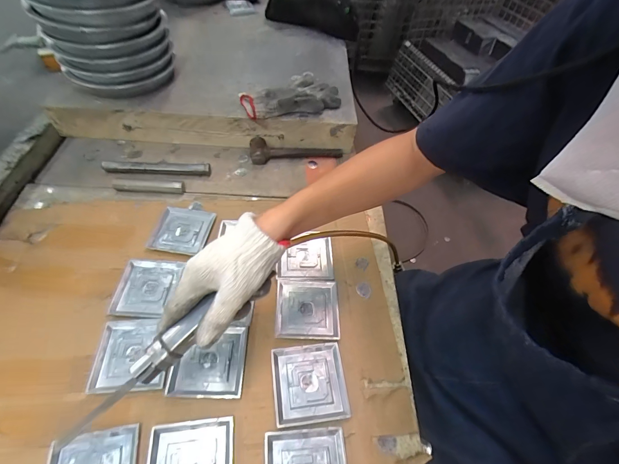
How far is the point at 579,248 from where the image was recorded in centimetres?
26.6

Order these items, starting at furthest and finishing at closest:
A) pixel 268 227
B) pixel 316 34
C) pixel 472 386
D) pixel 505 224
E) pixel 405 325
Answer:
pixel 505 224 > pixel 316 34 > pixel 405 325 > pixel 472 386 > pixel 268 227

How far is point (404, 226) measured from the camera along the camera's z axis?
52.69 inches

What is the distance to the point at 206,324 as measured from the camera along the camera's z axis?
316 millimetres

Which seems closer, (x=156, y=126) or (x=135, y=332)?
(x=135, y=332)

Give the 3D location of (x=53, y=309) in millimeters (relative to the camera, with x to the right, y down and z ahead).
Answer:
(-357, 108, 429)

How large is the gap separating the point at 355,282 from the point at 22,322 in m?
0.466

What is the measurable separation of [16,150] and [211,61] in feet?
1.553

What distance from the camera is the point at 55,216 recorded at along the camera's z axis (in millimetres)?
526

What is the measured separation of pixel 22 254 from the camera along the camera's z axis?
0.475 meters

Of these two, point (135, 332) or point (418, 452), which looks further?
point (135, 332)

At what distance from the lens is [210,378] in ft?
1.276

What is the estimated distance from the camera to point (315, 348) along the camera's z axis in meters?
0.422

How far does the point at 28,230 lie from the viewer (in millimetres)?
504

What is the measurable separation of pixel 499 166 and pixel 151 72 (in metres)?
0.656

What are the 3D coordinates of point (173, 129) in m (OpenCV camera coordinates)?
(-0.274, -0.207, 0.634)

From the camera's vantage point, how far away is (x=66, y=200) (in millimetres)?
556

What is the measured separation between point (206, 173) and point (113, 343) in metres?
0.332

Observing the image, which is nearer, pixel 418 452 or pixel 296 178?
pixel 418 452

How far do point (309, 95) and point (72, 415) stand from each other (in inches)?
24.00

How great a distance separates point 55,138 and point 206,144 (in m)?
0.313

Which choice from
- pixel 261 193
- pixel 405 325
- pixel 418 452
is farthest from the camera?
pixel 261 193

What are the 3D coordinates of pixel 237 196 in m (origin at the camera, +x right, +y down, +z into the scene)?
(-0.135, -0.065, 0.587)
